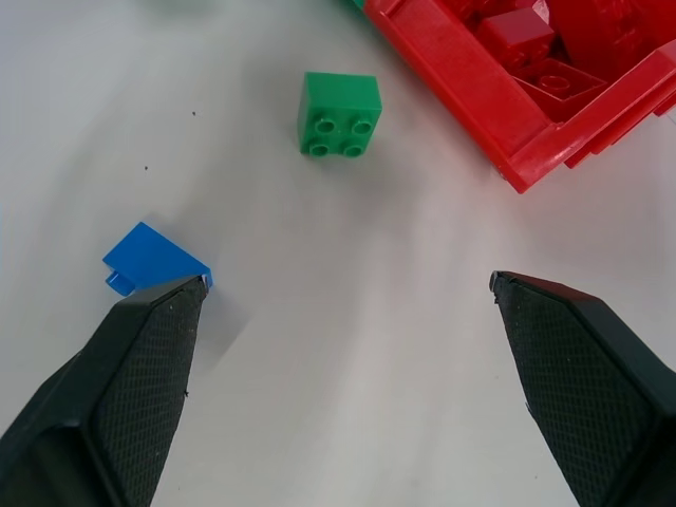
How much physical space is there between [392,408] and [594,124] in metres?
0.13

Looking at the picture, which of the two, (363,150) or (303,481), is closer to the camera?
(303,481)

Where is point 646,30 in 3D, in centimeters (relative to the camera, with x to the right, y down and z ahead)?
(15.7, -11.1, 20.7)

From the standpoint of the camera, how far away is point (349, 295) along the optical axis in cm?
16.4

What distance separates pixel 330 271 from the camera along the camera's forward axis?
0.546ft

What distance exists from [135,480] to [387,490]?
98mm

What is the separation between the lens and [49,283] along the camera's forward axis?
0.14 metres

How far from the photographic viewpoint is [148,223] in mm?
161

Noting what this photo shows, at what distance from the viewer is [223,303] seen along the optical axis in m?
0.15

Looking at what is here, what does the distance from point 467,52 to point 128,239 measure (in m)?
0.16

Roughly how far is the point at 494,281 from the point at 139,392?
83 millimetres

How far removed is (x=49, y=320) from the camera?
0.14 meters

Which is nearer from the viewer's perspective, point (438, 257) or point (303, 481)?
point (303, 481)

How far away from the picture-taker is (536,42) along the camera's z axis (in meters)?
0.18

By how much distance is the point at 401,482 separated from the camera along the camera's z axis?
0.457ft

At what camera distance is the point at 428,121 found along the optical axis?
207mm

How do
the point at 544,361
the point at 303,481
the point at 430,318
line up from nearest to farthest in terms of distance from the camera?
the point at 544,361 < the point at 303,481 < the point at 430,318

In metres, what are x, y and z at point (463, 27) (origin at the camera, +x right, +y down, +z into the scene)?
(0.057, -0.099, 0.182)

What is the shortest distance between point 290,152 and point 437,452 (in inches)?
5.25

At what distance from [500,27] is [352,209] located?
3.94 inches

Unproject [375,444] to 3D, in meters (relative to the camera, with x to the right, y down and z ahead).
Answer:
(0.015, 0.066, 0.144)

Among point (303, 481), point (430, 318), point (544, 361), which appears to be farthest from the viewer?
point (430, 318)

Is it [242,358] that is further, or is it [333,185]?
[333,185]
